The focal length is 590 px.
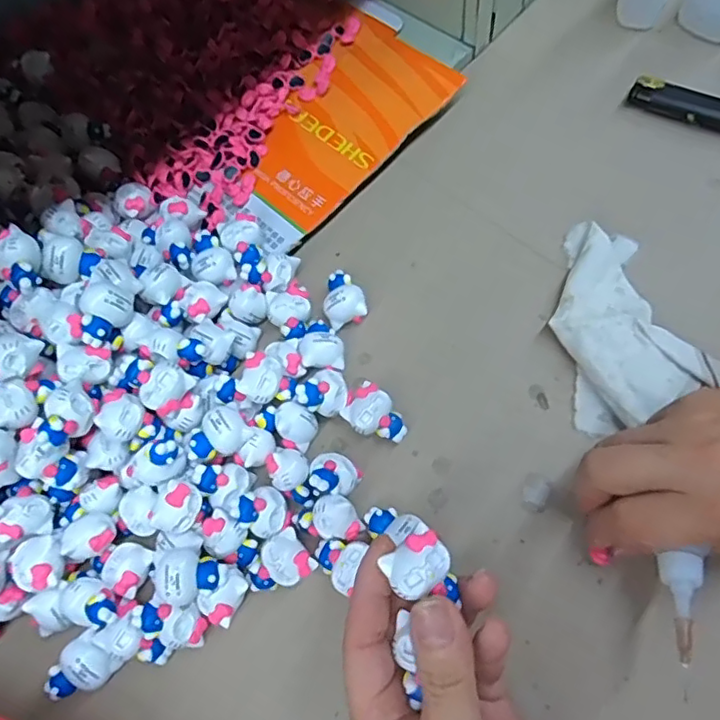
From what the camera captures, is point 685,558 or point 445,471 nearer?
point 685,558

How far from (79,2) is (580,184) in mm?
407

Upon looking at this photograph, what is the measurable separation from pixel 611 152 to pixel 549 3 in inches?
5.54

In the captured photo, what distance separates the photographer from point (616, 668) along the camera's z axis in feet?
0.884

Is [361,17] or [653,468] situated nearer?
[653,468]

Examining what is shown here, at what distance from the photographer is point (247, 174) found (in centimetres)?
38.8

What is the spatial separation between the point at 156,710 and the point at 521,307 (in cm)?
29.1

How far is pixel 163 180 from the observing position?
1.269ft

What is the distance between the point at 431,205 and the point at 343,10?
17.8cm

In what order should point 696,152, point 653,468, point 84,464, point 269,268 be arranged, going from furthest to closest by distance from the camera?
point 696,152 → point 269,268 → point 84,464 → point 653,468

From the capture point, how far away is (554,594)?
0.285m

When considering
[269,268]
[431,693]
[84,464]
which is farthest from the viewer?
[269,268]

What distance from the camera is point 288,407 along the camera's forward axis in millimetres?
314

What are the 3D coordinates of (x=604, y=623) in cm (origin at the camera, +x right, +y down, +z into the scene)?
(11.6, 12.5, 27.8)

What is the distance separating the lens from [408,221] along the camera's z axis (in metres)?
0.381

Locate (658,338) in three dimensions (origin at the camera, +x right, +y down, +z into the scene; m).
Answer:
(0.159, -0.011, 0.316)

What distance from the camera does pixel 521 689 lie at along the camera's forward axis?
0.888ft

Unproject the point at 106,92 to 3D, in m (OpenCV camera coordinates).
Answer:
(-0.176, -0.185, 0.412)

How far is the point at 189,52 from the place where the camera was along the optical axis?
0.424 m

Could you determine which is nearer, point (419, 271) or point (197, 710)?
point (197, 710)

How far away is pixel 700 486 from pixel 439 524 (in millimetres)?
123

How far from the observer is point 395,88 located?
0.404 m

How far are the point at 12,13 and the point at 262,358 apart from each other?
0.348 m
